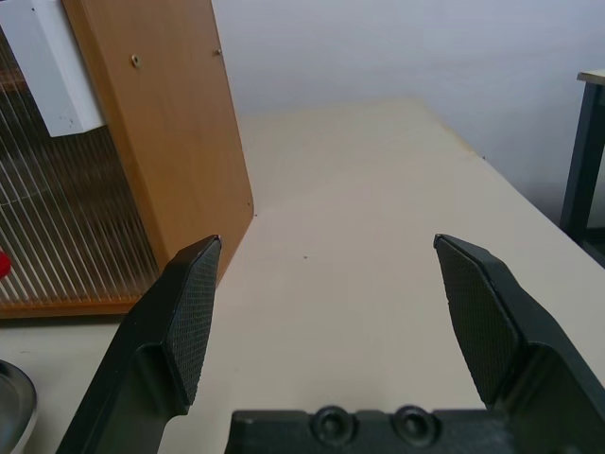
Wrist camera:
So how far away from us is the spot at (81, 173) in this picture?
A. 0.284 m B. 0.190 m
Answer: B
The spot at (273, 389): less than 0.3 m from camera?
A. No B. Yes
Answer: B
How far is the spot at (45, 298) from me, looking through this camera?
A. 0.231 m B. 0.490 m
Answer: A
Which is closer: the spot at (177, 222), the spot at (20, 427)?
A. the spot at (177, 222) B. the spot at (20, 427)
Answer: B
